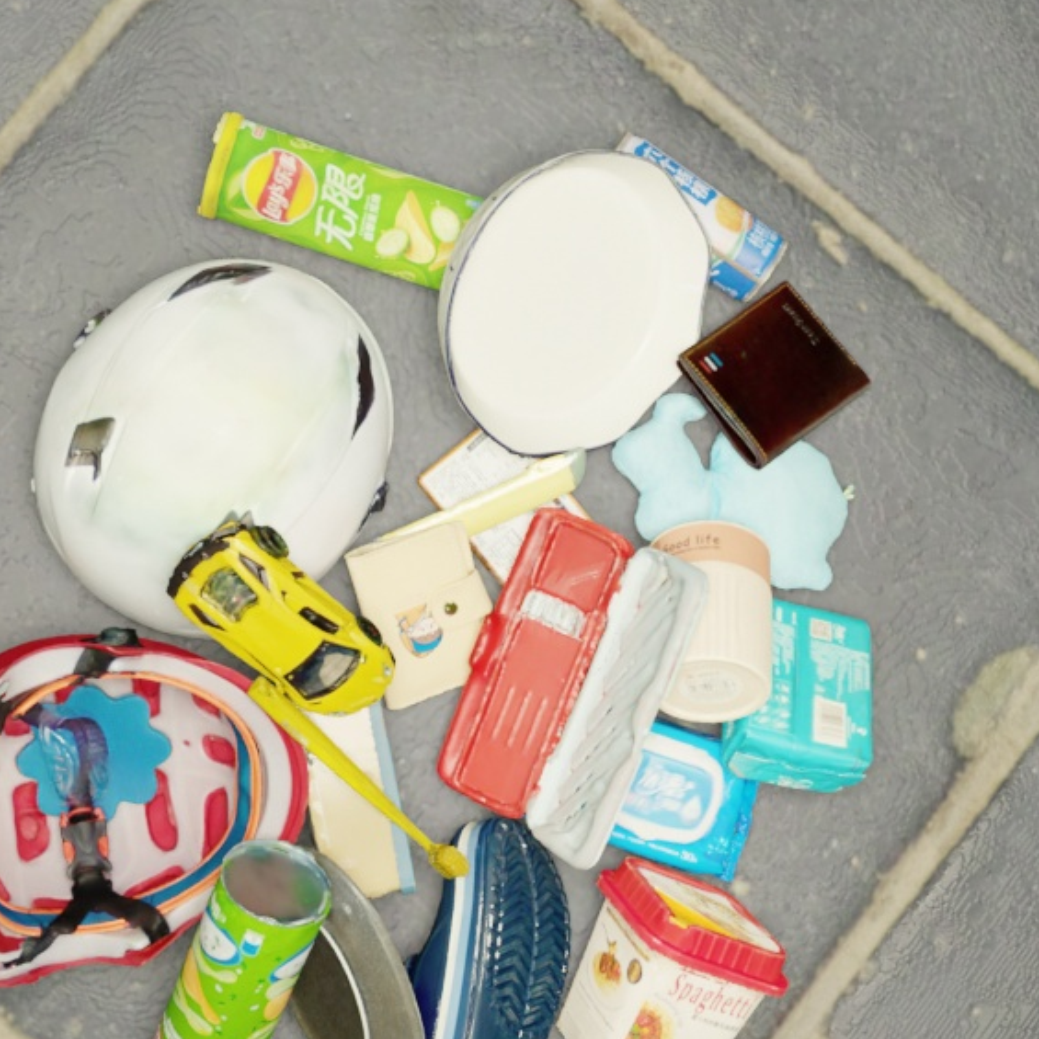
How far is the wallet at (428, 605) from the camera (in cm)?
112.1
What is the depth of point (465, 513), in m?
1.110
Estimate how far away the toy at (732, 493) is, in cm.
115.6
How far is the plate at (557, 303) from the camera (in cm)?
110.3
